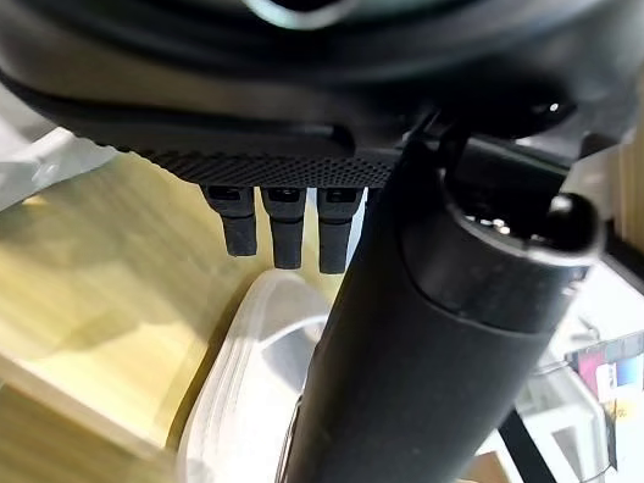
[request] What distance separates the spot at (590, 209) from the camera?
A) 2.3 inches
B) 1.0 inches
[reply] A
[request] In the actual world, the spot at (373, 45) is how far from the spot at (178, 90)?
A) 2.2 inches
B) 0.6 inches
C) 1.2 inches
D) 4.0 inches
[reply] C
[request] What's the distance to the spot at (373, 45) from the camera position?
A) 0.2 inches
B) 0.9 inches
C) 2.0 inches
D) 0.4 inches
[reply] C
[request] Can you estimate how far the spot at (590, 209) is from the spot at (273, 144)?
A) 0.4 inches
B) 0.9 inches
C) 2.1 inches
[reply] C
